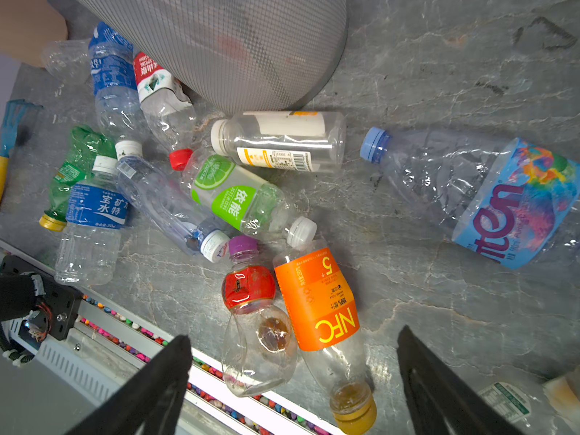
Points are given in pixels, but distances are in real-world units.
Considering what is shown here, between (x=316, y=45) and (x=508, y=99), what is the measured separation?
0.196m

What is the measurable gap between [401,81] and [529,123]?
0.127m

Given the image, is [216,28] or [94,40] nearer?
[216,28]

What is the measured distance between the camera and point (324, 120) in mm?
235

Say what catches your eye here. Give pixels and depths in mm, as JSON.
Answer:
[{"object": "orange-label bottle", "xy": [318, 297], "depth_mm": 221}, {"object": "light-blue-cap bottle", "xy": [488, 196], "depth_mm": 192}, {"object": "purple-cap bottle", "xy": [248, 286], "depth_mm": 247}]

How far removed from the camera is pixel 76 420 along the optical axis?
36.5cm

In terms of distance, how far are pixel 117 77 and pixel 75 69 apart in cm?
13.1

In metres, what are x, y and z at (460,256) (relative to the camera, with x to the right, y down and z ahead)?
(0.166, 0.035, 0.234)

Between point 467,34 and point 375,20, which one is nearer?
point 467,34

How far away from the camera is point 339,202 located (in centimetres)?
27.5

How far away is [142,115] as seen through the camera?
350mm

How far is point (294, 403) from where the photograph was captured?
0.891 feet

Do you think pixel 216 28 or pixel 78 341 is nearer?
pixel 216 28

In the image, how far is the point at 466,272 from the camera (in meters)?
0.232

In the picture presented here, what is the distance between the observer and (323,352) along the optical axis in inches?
8.54

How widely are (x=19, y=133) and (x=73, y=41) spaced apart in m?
0.235

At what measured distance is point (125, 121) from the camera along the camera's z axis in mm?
335

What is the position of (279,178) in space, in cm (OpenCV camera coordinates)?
(-1.3, -4.5, 30.1)
